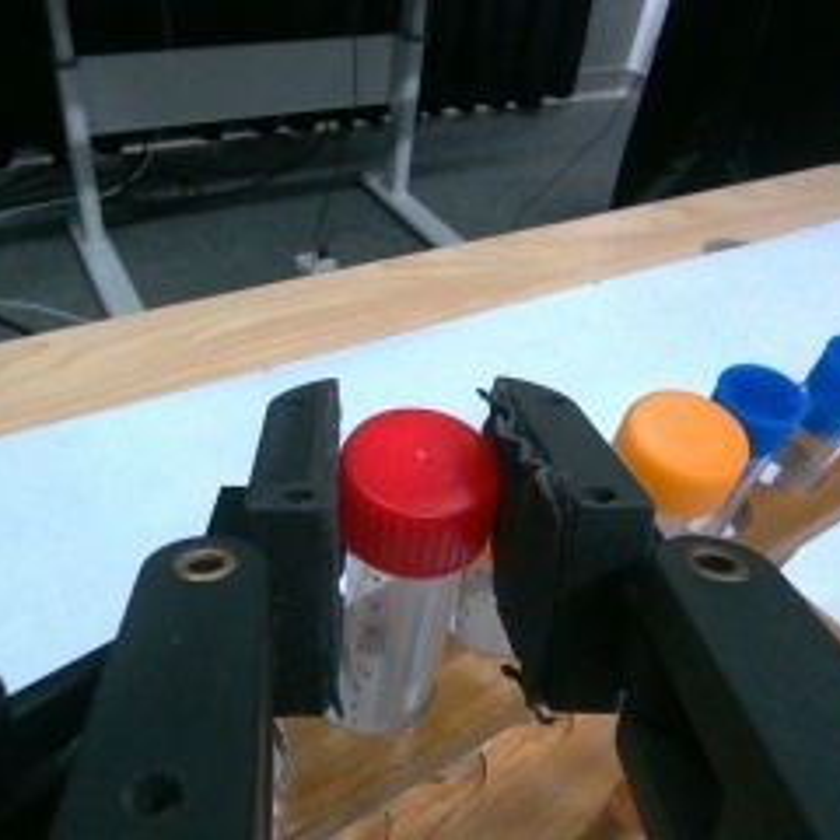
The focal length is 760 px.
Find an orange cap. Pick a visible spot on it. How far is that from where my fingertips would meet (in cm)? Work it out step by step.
Where the fingertips would meet: pixel (413, 465), depth ~ 11.2 cm
Orange cap: pixel (680, 446), depth ~ 12.5 cm
Ahead = object depth - fingertip depth = 12.5 - 11.2 = 1.3 cm
Right of the fingertips ~ 4.6 cm
Down from the fingertips ~ -0.2 cm
Total distance = sqrt(ahead**2 + right**2 + down**2) = sqrt(1.3**2 + 4.6**2 + (-0.2)**2) = 4.8 cm
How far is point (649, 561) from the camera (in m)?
0.071
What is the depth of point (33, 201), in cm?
176.3
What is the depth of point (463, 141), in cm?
224.2
